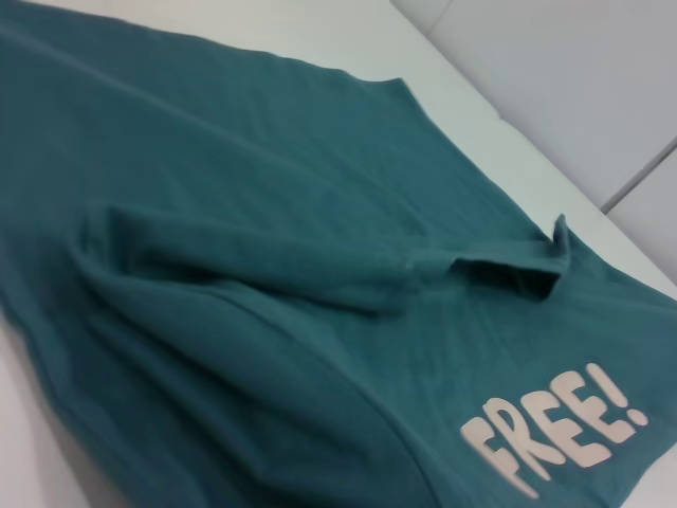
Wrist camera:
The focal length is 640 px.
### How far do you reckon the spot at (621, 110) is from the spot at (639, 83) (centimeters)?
3.8 cm.

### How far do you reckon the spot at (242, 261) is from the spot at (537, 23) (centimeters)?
72.4 cm.

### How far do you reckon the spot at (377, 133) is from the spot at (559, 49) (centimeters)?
43.3 cm.

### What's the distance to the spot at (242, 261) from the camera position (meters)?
0.323 m.

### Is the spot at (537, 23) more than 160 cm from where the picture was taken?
No.

